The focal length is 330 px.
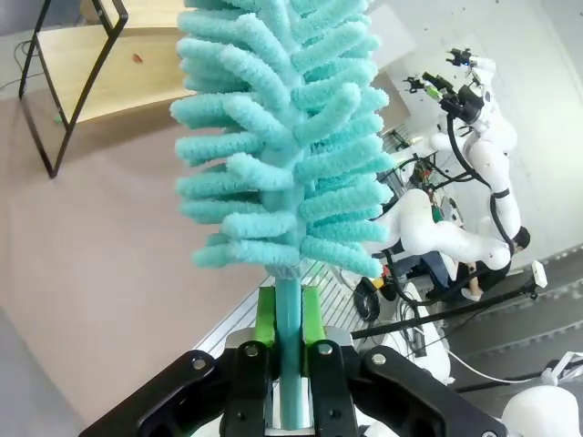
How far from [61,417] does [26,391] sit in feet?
0.243

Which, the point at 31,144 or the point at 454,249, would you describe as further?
the point at 454,249

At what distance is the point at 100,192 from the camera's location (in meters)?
0.613

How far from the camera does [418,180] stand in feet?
8.718

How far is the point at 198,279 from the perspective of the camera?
2.407 feet

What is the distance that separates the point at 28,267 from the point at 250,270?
55.0 centimetres

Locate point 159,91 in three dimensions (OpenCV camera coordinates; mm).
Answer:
(-246, -266, 587)

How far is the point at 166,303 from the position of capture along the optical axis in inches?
25.58

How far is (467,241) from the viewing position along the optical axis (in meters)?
1.088

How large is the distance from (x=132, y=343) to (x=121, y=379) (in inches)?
2.98

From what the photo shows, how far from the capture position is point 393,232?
3.693ft

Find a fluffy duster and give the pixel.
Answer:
[283, 137]

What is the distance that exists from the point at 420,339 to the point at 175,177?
3.938 feet

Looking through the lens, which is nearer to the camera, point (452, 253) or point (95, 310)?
point (95, 310)

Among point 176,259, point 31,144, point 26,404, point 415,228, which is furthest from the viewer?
point 415,228

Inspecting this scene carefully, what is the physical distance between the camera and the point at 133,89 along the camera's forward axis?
1.756 ft

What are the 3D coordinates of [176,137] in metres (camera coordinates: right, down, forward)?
(-0.285, -0.232, 0.822)

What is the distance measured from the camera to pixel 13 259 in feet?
1.419
